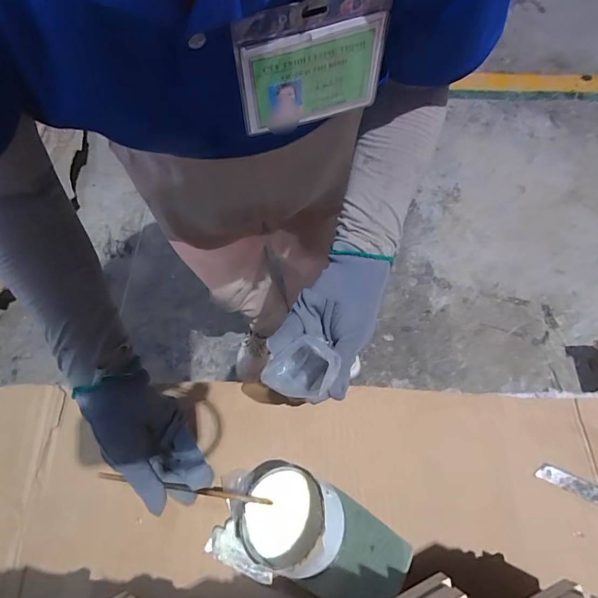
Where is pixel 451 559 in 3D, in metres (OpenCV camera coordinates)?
(0.146, 0.248, 0.383)

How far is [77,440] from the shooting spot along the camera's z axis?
42.8 centimetres

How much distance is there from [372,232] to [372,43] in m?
0.16

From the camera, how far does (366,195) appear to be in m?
0.38

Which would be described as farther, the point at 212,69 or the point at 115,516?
the point at 115,516

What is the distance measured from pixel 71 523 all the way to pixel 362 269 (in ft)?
1.25

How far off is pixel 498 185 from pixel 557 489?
53.79 inches

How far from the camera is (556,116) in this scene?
1.62 metres

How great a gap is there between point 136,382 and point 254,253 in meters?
0.40

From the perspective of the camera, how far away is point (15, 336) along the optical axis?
4.097ft

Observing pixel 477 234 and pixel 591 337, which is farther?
pixel 477 234

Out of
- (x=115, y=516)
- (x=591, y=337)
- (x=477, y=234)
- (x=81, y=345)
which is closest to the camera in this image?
(x=81, y=345)

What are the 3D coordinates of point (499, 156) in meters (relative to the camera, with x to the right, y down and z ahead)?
(0.793, -0.565, 1.543)

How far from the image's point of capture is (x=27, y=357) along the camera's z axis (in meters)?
1.22

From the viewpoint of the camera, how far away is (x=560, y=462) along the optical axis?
416 mm

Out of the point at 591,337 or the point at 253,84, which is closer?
the point at 253,84

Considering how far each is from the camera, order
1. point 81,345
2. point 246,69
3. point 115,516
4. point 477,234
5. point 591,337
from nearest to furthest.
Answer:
point 246,69 < point 81,345 < point 115,516 < point 591,337 < point 477,234

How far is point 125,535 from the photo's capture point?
39.2 centimetres

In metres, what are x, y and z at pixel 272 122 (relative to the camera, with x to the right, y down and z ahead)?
(-0.019, -0.123, 0.273)

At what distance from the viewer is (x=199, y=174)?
476mm

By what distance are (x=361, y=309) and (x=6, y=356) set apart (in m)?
1.30

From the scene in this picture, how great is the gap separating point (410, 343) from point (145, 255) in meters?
0.93

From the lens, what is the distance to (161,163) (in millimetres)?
482
